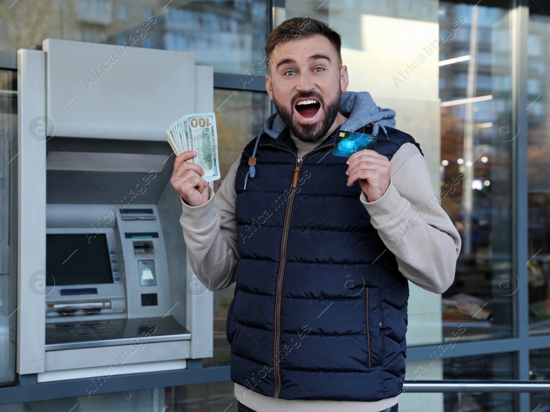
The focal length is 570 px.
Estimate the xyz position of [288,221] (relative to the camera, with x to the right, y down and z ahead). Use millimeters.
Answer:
(44, 49, 1874)

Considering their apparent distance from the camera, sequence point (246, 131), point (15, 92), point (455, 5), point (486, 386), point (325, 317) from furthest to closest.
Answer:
point (455, 5) > point (246, 131) > point (15, 92) > point (486, 386) > point (325, 317)

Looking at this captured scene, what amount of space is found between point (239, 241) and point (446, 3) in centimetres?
317

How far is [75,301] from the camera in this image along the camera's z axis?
119 inches

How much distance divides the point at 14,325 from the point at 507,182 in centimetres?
359

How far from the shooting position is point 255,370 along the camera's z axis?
6.04ft

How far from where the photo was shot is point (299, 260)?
183cm

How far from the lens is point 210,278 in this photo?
2.11 meters

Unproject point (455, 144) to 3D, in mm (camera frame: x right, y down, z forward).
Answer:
(1361, -462, 4299)

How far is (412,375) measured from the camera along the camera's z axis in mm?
4092

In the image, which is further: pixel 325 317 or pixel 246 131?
pixel 246 131

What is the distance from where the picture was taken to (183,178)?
6.20ft

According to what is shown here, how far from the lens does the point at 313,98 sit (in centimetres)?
193

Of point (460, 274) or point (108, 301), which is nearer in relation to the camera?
point (108, 301)

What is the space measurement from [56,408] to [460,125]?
131 inches

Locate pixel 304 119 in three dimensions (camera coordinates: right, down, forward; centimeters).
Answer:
(10, -29, 193)

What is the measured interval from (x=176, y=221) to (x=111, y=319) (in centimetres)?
65

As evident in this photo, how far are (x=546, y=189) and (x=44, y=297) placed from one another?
380cm

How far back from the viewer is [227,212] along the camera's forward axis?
2193 mm

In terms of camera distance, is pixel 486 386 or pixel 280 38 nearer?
pixel 280 38

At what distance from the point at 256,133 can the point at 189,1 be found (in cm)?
92

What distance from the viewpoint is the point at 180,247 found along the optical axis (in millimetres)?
3222

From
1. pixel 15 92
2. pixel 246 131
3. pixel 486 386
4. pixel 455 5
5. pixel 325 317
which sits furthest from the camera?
pixel 455 5
